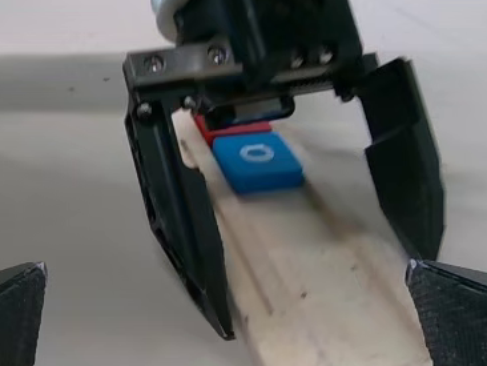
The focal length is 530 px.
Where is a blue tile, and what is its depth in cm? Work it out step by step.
Location: (256, 161)
Endpoints: (220, 166), (294, 158)
Apparent span = √((294 - 220)² + (166 - 158)²) = 74 px
Real span ≈ 3.2 cm
Depth = focal length × real span / apparent span = 530 × 3.2 / 74 = 22.9 cm
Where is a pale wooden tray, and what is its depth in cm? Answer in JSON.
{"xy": [326, 318], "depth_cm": 16.6}
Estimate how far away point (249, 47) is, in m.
0.153
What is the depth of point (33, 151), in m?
0.236
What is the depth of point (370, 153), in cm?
19.4
